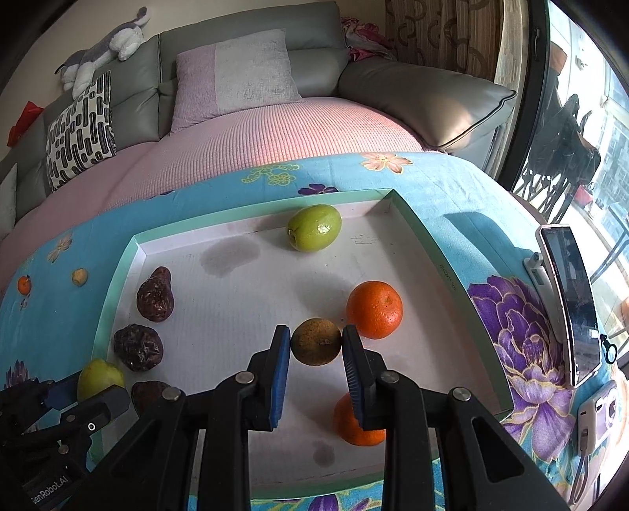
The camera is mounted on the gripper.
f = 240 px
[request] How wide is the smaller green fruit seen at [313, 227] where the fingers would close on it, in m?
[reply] approx. 0.048 metres
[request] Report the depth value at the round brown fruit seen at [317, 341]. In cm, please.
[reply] approx. 11.6 centimetres
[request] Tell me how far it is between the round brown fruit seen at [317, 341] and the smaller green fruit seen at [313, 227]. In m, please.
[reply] approx. 0.106 metres
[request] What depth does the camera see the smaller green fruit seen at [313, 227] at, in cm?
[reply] approx. 19.6 centimetres
